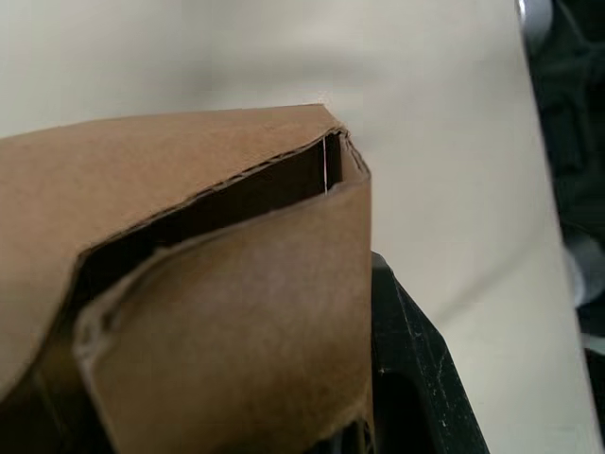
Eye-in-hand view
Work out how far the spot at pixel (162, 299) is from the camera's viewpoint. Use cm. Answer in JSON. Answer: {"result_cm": 5.1}
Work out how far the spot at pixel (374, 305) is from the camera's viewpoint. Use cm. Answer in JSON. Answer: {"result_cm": 6.8}
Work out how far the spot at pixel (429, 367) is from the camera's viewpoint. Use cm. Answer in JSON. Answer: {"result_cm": 6.0}
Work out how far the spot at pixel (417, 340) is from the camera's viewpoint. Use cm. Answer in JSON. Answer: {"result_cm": 6.4}
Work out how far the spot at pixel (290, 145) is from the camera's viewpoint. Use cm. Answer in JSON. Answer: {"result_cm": 6.6}
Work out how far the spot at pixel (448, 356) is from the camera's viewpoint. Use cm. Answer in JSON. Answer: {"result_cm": 6.3}
